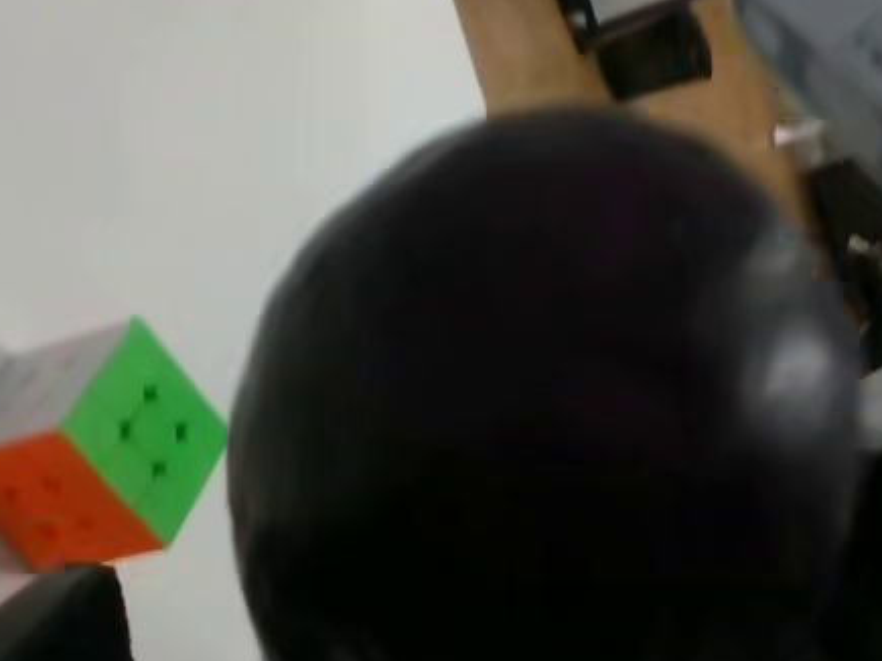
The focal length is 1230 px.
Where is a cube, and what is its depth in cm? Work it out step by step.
Position in the image: (88, 449)
Endpoints: (6, 539), (175, 362)
Size in pixels = √((175 − 6)² + (539 − 362)²) = 245 px
True size ≈ 7.5 cm
Depth = focal length × true size / size in pixels = 1230 × 7.5 / 245 = 37.7 cm
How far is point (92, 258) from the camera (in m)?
0.464
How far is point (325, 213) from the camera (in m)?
0.622
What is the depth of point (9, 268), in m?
0.426
